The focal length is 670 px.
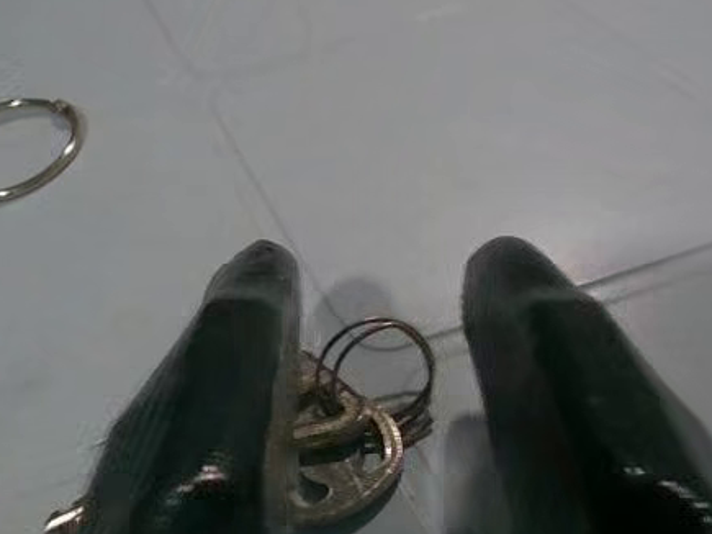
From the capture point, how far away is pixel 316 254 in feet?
0.464

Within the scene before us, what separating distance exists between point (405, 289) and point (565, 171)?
4.8 centimetres

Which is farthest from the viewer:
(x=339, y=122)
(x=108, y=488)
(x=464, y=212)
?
(x=339, y=122)

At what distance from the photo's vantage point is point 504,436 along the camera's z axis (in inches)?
3.71

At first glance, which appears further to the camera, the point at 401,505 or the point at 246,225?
the point at 246,225

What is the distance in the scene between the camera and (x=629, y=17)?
185 millimetres

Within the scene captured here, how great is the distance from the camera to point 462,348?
0.121m

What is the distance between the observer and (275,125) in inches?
6.74

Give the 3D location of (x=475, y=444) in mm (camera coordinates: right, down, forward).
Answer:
(19, 29, 109)

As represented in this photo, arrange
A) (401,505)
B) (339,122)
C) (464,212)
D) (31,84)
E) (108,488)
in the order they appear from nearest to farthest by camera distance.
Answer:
(108,488) < (401,505) < (464,212) < (339,122) < (31,84)

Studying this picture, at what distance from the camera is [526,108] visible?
0.164 m

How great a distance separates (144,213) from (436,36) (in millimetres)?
97

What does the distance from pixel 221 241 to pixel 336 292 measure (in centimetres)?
3.1

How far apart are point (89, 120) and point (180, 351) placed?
13.1 centimetres

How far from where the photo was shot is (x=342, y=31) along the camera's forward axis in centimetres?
19.7

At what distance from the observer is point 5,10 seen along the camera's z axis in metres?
0.235

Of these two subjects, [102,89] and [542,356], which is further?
[102,89]

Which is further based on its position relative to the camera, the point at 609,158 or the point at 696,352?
the point at 609,158

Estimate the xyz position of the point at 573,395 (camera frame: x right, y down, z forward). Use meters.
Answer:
(0.022, 0.013, 0.068)

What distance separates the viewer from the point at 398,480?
107mm

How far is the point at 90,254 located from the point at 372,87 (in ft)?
0.275

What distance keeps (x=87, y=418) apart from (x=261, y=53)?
0.390 ft

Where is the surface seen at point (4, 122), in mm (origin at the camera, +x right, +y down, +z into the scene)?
(-102, -42, 187)
